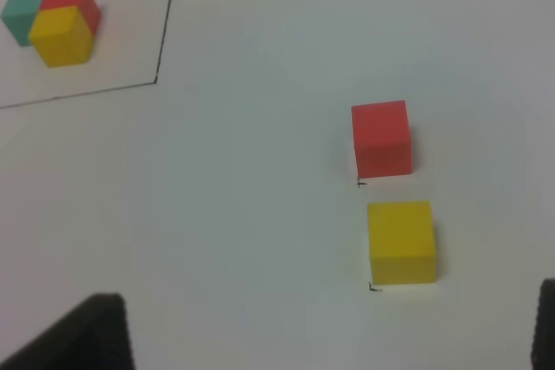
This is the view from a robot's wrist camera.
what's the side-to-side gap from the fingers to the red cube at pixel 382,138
Should be 5.2 centimeters to the right.

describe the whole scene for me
a few coloured blocks sit on a pale, smooth surface. a red one and a yellow one are on the right, while a small group of green, red and yellow blocks sits in the top left corner by some thin black lines. the blurry dark tips of a gripper show at the lower left and right edges.

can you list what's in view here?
red, yellow and green blocks, black lines, dark gripper tips

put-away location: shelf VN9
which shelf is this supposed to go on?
shelf VN9

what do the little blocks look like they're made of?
painted wood or plastic

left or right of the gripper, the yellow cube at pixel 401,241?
Pretty sure it's right.

